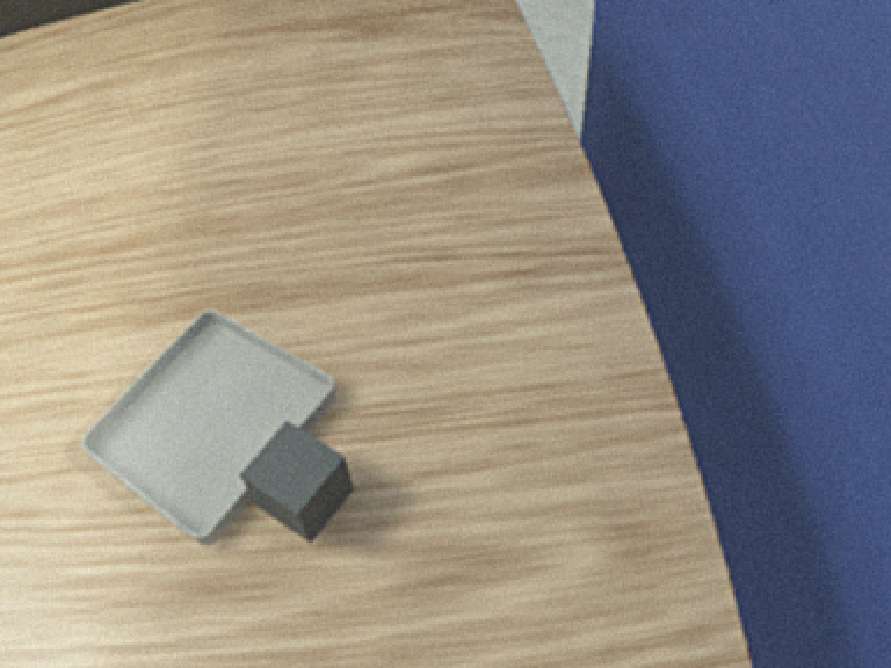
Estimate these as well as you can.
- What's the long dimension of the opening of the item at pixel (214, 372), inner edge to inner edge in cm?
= 15
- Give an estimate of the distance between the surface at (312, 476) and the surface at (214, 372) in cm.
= 15
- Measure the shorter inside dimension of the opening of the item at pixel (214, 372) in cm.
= 13
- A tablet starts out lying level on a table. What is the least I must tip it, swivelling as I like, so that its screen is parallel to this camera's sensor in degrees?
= 38
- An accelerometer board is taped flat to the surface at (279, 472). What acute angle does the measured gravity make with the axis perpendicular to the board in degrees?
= 0
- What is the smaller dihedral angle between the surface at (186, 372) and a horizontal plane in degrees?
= 0
